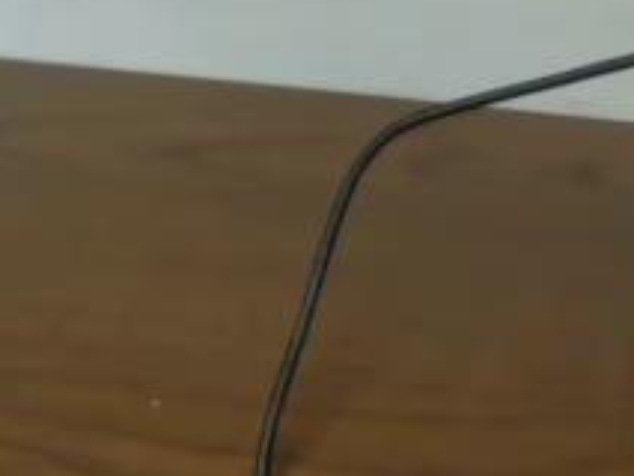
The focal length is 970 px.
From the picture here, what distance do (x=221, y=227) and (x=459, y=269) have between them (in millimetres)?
115

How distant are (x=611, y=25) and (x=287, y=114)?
0.205 m

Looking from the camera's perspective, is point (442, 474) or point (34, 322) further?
point (34, 322)

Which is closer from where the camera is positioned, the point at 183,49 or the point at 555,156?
the point at 555,156

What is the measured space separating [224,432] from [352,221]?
16.2cm

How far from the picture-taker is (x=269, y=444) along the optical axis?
33.7cm

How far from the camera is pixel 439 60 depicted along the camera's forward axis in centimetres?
60.0

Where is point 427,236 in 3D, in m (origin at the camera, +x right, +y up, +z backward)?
(0.055, 0.001, -0.471)

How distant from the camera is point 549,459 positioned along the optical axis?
1.113 ft

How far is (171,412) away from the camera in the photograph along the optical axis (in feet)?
1.165

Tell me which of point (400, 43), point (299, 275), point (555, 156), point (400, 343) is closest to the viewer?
point (400, 343)

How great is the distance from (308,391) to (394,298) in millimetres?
74

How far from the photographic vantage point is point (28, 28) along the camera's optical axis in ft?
2.036

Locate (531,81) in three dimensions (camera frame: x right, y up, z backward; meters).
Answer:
(0.124, 0.090, -0.547)

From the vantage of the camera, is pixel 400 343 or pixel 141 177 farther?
pixel 141 177

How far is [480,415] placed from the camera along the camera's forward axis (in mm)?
359

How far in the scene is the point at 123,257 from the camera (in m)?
0.443

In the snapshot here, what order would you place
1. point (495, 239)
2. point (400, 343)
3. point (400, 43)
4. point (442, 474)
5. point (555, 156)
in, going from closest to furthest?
point (442, 474) → point (400, 343) → point (495, 239) → point (555, 156) → point (400, 43)

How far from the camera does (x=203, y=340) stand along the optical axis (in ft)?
1.289

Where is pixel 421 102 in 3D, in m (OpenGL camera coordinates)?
(0.068, 0.086, -0.612)

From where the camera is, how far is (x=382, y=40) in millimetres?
597

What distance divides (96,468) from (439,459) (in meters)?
0.116

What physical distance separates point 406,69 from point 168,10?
15.0 cm
